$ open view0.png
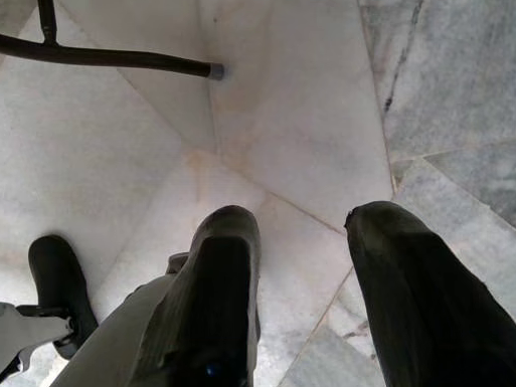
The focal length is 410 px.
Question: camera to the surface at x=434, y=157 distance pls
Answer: About 0.63 metres

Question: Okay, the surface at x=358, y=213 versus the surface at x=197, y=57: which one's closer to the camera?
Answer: The surface at x=358, y=213

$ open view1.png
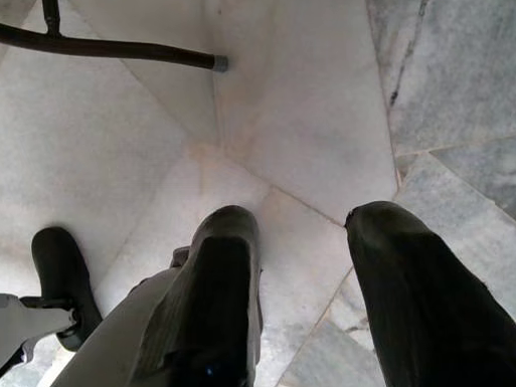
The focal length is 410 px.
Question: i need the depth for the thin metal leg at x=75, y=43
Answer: About 0.48 metres

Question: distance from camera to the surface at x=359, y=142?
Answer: About 0.63 metres

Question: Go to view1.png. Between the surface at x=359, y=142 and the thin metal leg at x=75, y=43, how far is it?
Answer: About 0.42 metres

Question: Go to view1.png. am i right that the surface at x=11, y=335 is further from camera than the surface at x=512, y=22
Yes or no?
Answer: No

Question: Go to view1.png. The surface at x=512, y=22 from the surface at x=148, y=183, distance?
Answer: About 0.61 metres

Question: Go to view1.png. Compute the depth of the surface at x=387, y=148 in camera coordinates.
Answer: About 0.63 metres

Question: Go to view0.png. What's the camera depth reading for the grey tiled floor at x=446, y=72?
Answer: About 0.63 metres

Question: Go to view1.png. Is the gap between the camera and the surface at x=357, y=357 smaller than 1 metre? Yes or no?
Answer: Yes

